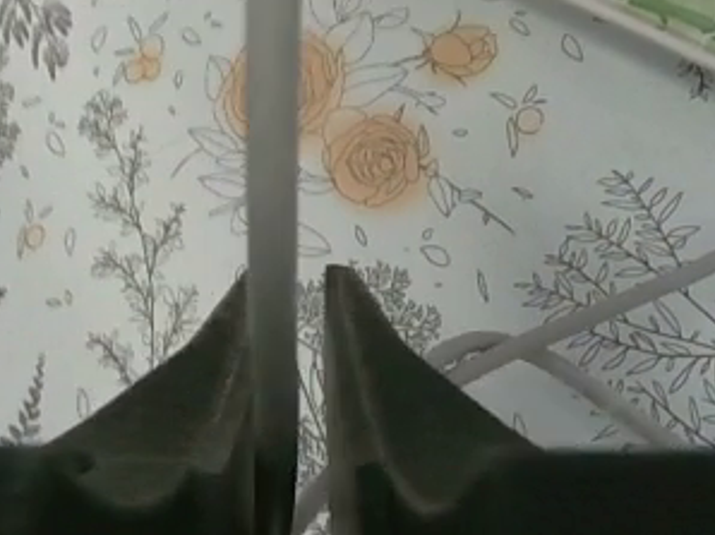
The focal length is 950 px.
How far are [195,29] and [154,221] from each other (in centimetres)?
6.5

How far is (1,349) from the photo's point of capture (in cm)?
29.1

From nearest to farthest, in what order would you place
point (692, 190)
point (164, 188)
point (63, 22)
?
point (692, 190) → point (164, 188) → point (63, 22)

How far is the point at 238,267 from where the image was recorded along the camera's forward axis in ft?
0.89

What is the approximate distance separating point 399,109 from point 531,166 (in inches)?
1.66

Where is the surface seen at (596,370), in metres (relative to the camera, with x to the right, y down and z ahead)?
(0.057, 0.024, 0.232)

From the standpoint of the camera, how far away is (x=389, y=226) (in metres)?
0.26

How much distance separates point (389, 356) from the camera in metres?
0.10

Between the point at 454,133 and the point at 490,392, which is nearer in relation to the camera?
the point at 490,392

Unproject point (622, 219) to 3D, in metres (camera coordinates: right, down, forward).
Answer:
(0.066, -0.012, 0.239)

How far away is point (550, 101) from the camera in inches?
9.96

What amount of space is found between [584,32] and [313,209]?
8.9 cm

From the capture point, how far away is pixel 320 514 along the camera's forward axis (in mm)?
245

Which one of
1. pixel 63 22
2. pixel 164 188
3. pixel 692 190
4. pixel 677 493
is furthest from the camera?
pixel 63 22

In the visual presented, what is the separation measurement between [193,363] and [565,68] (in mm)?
181

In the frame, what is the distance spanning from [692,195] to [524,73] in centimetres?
5.6

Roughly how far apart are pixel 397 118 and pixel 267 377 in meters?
0.17

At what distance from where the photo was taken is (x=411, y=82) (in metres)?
0.27

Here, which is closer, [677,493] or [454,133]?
[677,493]

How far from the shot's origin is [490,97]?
25.9cm

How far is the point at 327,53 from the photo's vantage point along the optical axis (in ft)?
0.92

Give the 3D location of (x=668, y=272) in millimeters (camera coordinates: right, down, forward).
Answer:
(75, 1, 232)

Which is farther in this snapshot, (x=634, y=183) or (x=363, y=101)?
(x=363, y=101)
